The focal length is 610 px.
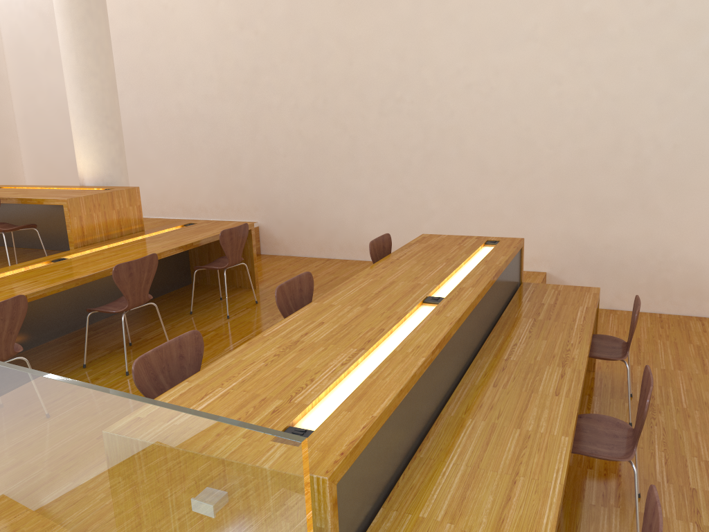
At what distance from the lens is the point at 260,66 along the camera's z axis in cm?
649

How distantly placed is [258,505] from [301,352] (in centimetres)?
92

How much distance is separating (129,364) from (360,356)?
7.22ft

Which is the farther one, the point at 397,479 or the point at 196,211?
the point at 196,211

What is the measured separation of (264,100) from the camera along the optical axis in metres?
6.57

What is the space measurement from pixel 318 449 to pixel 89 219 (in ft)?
12.3

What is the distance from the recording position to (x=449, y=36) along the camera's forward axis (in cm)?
564

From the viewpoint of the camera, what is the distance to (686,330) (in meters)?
5.02

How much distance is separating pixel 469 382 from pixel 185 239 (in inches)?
113

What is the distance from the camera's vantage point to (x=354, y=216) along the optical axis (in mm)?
6456

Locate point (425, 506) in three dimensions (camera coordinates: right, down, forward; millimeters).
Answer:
(226, 762, 1951)

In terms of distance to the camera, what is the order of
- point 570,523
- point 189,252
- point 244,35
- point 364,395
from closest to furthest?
point 364,395 → point 570,523 → point 189,252 → point 244,35

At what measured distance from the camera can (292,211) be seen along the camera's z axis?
675 cm

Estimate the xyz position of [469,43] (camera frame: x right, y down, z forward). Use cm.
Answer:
(105, -202, 558)

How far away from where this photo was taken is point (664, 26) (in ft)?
16.2

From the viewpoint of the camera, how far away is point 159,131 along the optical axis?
23.7ft

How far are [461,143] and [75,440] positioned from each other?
4.69m

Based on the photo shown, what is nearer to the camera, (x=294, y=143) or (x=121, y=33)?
(x=294, y=143)

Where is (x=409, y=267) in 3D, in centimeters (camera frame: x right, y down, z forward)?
(33, 1, 368)

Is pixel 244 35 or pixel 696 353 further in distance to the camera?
pixel 244 35

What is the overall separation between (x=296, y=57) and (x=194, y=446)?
5368 mm

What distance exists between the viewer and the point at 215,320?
188 inches

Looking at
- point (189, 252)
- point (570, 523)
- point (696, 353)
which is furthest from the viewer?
point (189, 252)
